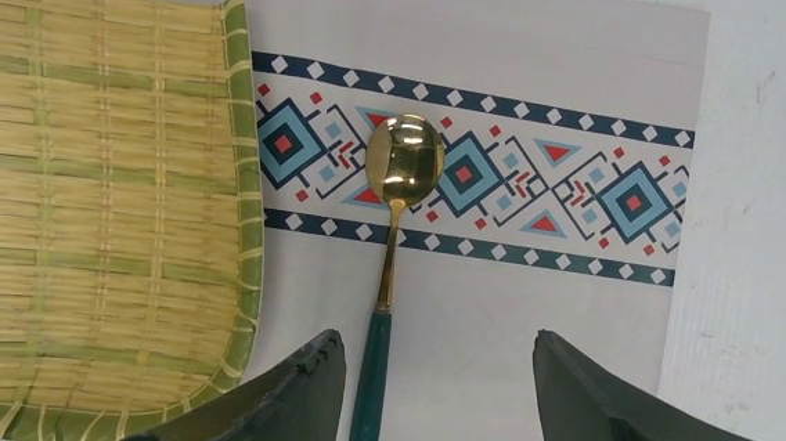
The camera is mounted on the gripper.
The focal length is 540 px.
Moving straight along its axis, the tool tip reaches the level of the spoon at (404, 154) after 5.2 inches.
The dark green handle at (374, 371) sits 5.7 inches from the gripper's fingertips.
The axial distance from the jaws to the woven tray at (130, 192) is 4.7 inches.
Relative to the end effector, the woven tray at (130, 192) falls on the left.
The left/right displacement of the spoon at (404, 154) relative to the tool tip is 0.7 inches to the left.
